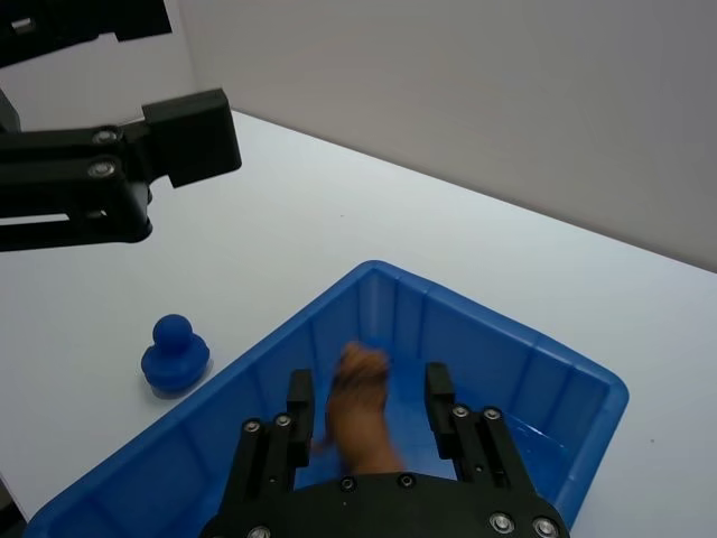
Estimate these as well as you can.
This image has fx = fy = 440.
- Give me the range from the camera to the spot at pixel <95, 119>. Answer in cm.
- around 67cm
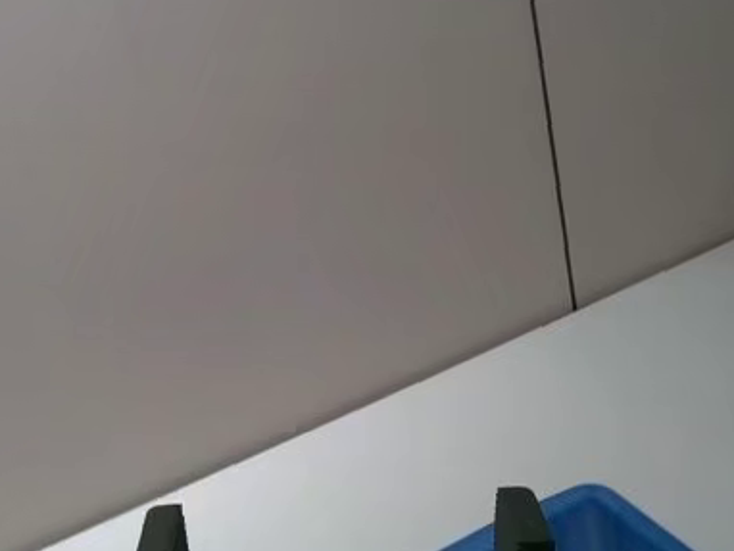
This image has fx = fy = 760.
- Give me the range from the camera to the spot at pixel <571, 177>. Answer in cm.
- around 65cm
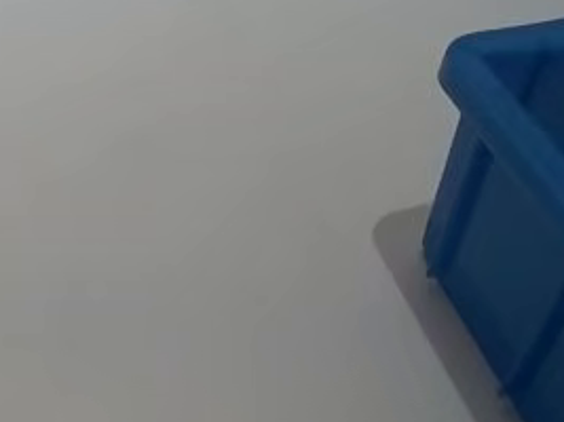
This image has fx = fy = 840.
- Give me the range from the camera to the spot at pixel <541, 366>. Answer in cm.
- around 21cm
